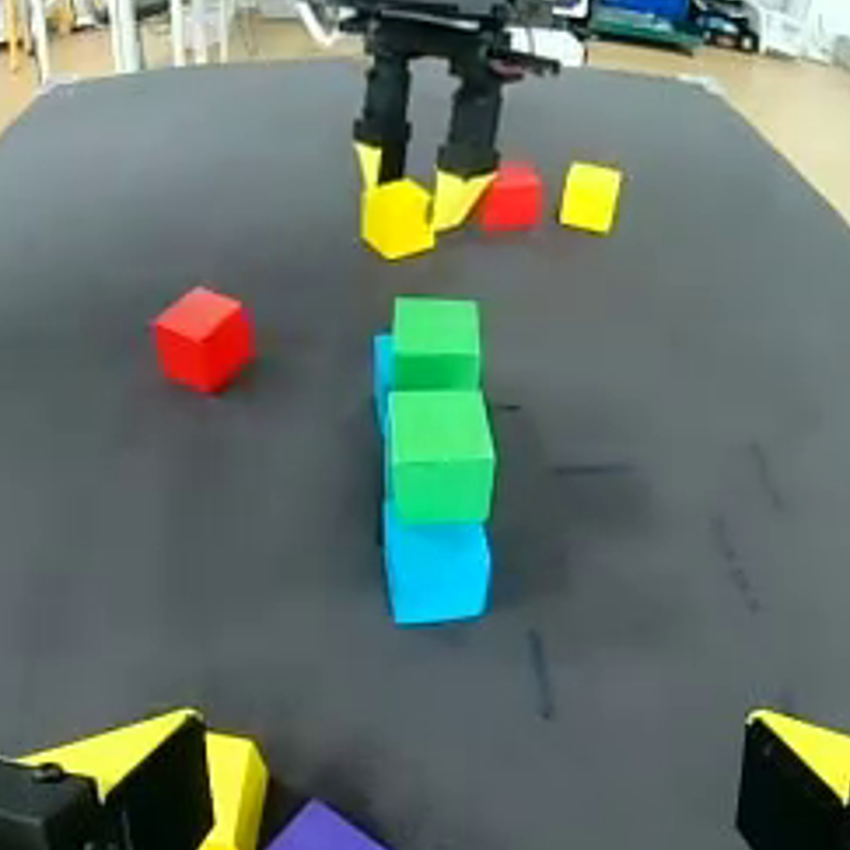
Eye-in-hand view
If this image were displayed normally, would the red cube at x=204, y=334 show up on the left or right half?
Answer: left
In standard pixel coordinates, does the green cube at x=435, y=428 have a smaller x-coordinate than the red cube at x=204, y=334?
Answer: no
